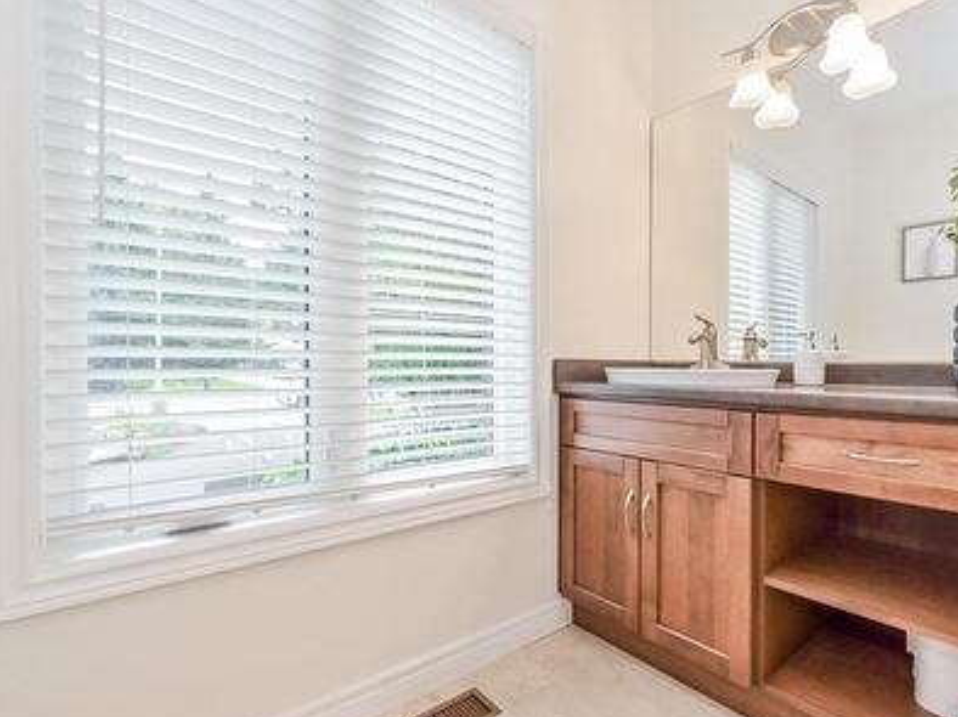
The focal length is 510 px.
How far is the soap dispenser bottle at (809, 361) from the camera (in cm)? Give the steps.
Opposite edges: (809, 329), (809, 386)
Physical size: about 18.5 cm
Size in the image = 386 - 329 = 57 px
Depth = focal length * physical size / size in the image = 510 * 18.5 / 57 = 165.5 cm
